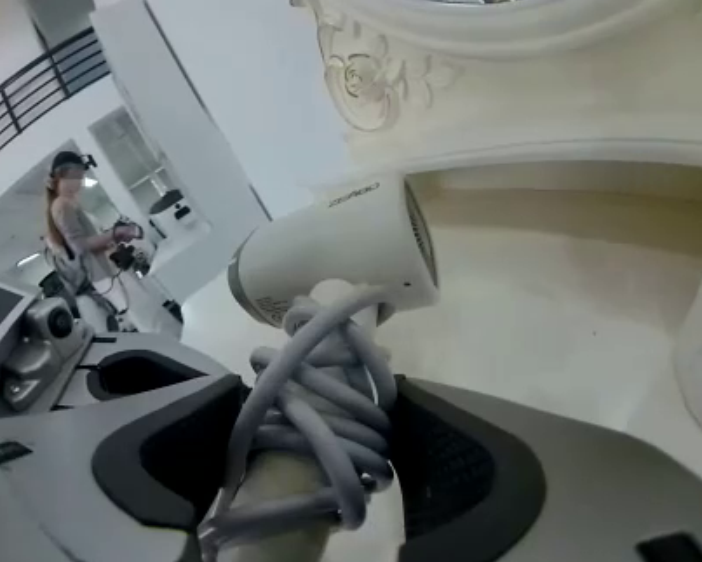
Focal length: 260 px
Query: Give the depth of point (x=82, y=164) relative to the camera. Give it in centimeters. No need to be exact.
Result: 101
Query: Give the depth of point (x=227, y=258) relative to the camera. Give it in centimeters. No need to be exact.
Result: 113
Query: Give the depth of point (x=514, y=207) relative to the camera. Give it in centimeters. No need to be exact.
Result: 25
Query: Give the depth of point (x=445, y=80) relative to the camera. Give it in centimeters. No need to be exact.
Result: 24
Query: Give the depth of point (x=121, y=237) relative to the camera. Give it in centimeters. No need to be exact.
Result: 118
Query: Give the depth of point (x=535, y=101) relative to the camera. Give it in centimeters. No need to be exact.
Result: 19
